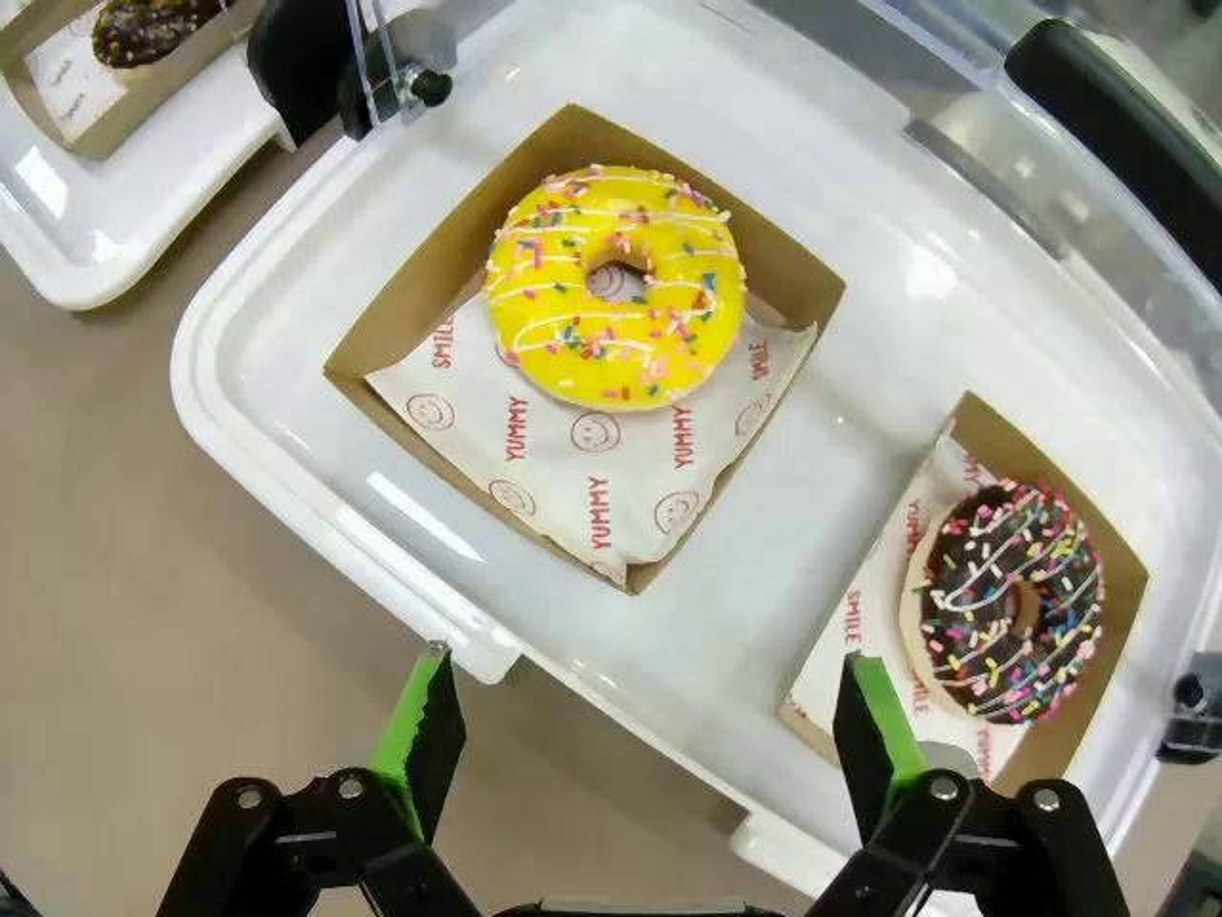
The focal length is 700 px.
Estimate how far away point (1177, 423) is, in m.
0.29
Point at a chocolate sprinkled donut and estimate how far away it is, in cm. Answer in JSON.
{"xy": [1007, 553], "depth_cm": 22.3}
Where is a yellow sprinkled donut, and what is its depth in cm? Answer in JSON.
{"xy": [634, 354], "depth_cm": 22.4}
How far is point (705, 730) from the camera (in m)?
0.23
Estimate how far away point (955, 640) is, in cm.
21.8
